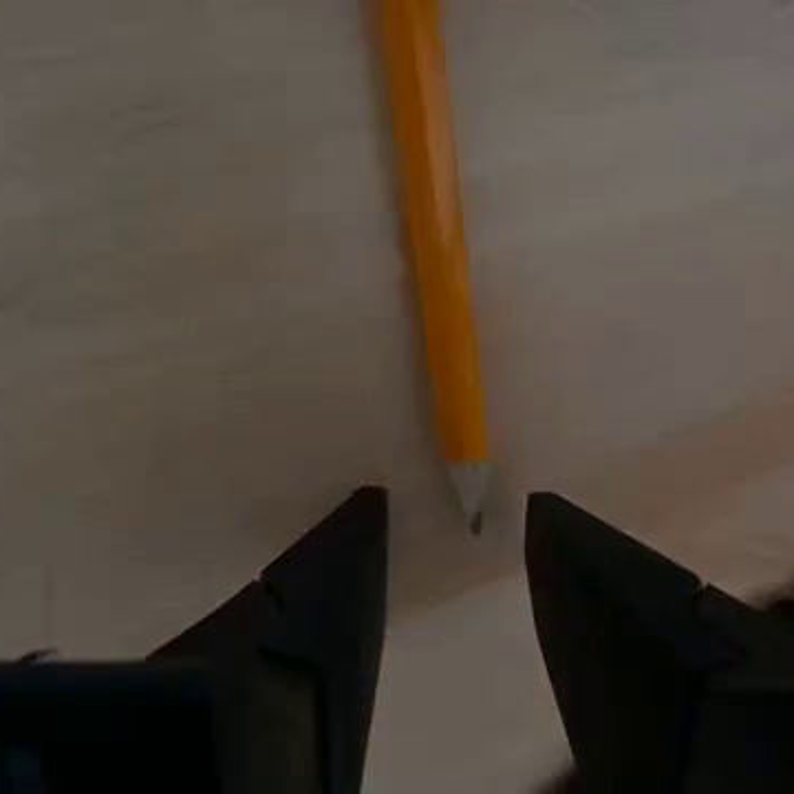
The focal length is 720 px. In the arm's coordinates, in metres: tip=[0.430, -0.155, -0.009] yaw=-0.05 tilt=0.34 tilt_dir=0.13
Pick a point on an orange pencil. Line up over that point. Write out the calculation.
Orange pencil: at (433, 243)
Spot straight below the gripper: (463, 527)
Error right in the picture ~ -0.007 m
Error up in the picture ~ 0.043 m
Picture right, in the arm's axes = (cos(yaw), sin(yaw)) = (cos(-0.05), sin(-0.05)) = (0.999, -0.050)
Picture up, in the arm's axes = (-sin(yaw), cos(yaw)) = (0.050, 0.999)
Move = error right * picture right + error up * picture up = -0.007 * (0.999, -0.050) + 0.043 * (0.050, 0.999) = (-0.005, 0.043) m
Goal = tip + move = (0.430, -0.155) + (-0.005, 0.043) = (0.425, -0.112) m
Length of the move = sqrt((-0.005)**2 + 0.043**2) = 0.043 m
Already lined up (within 0.02 m)? 0.043 >= 0.02, so no
